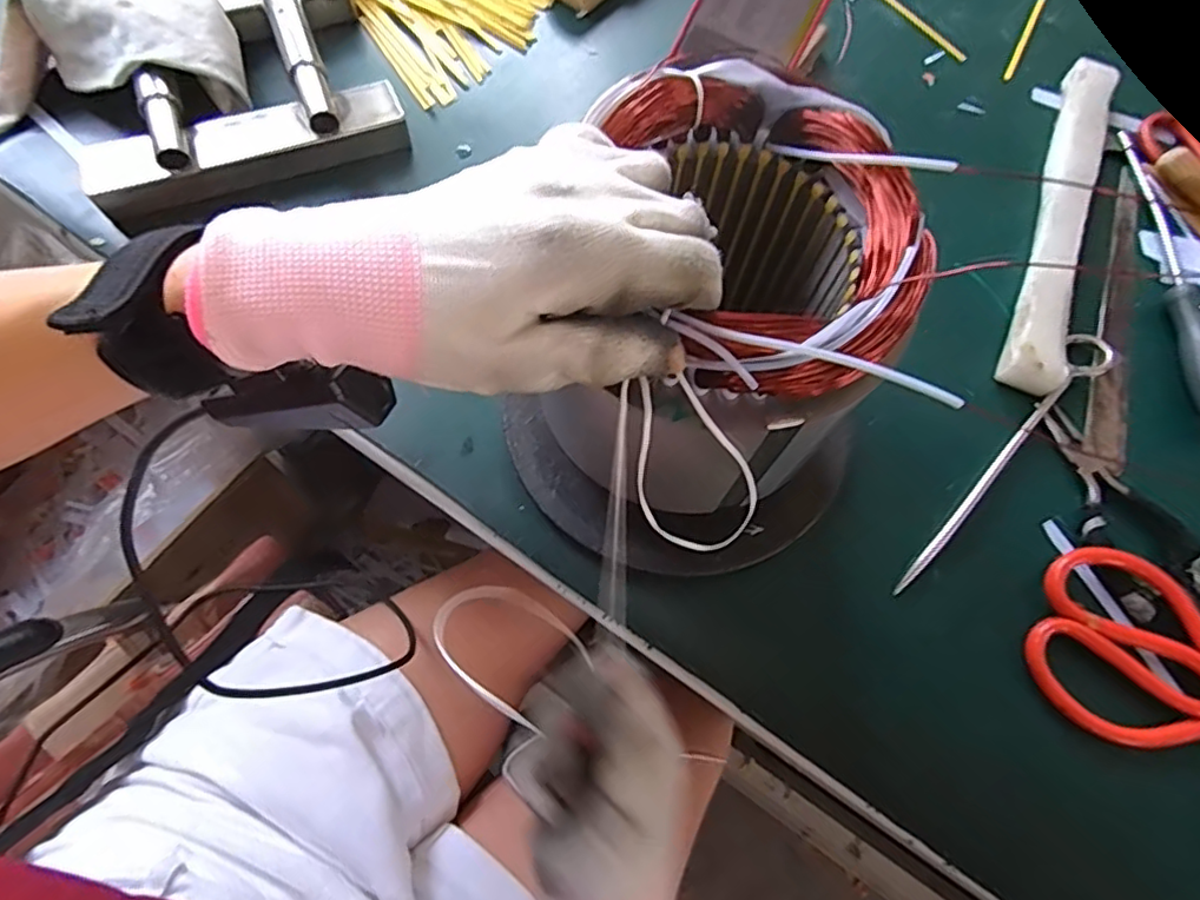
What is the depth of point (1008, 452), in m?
0.387
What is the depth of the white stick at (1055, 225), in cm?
45.8
